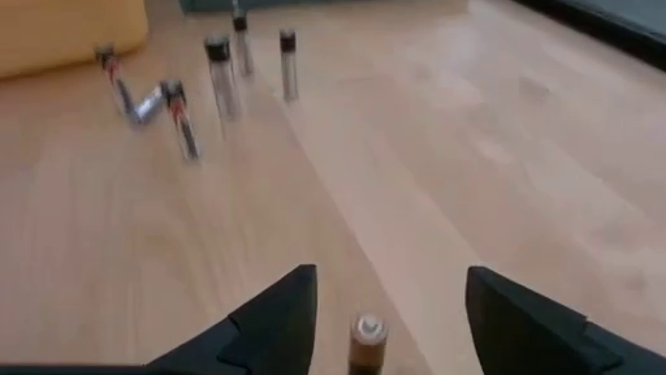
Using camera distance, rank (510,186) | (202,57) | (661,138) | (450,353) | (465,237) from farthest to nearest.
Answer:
(202,57) → (661,138) → (510,186) → (465,237) → (450,353)

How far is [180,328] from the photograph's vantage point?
0.16 meters

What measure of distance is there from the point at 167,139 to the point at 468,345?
7.89 inches

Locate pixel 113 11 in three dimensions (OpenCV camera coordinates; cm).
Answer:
(-15.9, -12.8, 32.1)

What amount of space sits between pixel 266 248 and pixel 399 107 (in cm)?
14.6

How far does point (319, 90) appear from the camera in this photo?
0.996ft

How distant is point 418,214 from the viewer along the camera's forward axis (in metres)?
0.20

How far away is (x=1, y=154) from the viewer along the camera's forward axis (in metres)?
0.25

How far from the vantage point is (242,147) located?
0.25 meters

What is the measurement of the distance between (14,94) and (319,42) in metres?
0.23

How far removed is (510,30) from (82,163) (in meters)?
0.37

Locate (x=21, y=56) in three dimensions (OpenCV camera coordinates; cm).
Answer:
(-21.3, -8.9, 30.4)

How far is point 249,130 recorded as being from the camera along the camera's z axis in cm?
26.3

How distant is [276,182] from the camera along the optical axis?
0.735 ft

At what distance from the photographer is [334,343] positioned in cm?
15.2

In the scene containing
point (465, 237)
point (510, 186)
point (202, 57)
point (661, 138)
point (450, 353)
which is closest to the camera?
point (450, 353)

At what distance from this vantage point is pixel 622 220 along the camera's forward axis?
19.8 centimetres

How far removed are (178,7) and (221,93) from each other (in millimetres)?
240

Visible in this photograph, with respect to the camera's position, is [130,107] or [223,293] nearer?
[223,293]

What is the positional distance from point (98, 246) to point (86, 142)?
0.302 feet

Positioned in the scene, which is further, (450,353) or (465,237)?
(465,237)

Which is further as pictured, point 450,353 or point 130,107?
point 130,107

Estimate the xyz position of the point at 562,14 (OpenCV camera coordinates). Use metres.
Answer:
(0.226, -0.170, 0.410)
